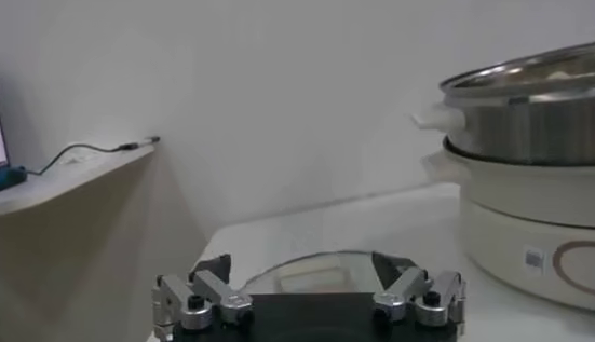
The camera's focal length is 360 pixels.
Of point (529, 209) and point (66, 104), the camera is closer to point (529, 209).
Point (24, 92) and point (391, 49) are 734 mm apart.
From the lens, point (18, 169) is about 540 mm away.
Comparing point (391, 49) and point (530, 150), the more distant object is point (391, 49).
